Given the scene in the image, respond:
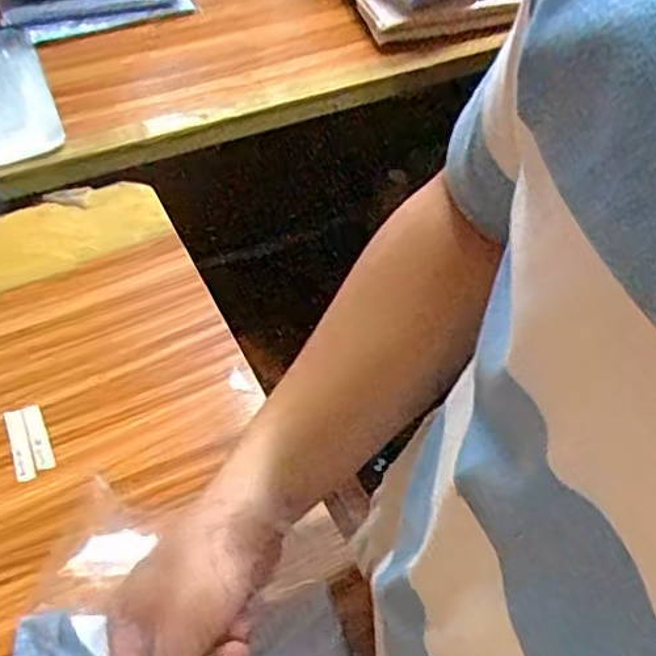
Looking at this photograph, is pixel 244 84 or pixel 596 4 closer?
pixel 596 4

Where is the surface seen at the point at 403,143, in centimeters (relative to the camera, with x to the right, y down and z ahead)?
(10.0, -24.3, 99.3)

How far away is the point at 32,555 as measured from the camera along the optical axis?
1.721ft

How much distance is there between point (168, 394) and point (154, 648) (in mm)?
246

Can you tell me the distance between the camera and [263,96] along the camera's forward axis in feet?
2.912

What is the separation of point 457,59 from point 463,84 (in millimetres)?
36

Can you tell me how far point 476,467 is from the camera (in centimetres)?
29.7

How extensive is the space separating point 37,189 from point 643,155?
0.708m

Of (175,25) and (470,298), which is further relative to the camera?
(175,25)

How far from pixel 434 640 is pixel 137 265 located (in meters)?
0.475

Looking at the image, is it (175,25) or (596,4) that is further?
(175,25)

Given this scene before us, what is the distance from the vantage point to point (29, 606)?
502 mm

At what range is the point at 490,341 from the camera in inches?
12.21

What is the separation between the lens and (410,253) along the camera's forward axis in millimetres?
428

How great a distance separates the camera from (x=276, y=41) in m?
0.959

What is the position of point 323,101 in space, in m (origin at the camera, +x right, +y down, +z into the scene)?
(-0.005, -0.271, 0.907)

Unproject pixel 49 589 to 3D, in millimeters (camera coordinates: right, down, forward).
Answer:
(-185, 174, 507)

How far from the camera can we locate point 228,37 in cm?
96.2

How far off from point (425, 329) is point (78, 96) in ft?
1.987

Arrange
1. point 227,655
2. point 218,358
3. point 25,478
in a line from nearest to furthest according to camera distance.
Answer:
point 227,655 → point 25,478 → point 218,358

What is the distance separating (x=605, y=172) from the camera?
21.3cm

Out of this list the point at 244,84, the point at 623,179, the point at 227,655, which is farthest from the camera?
the point at 244,84

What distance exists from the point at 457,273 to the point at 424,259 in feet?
0.067
